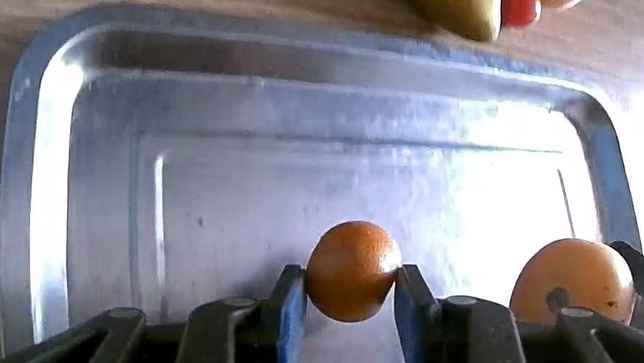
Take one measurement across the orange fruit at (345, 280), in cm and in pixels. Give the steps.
Physical size ≈ 2.9 cm
Endpoints: (328, 316), (374, 224)
Size in the image = sqrt((374 - 328)^2 + (316 - 224)^2) = 103 px
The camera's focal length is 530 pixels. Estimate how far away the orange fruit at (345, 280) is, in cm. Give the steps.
Depth = focal length * physical size / size in the image = 530 * 2.9 / 103 = 14.9 cm
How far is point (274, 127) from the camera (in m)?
0.202
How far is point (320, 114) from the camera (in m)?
0.213
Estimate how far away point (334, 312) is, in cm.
14.3
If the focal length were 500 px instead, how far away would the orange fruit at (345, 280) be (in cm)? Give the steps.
Depth = focal length * physical size / size in the image = 500 * 2.9 / 103 = 14.1 cm
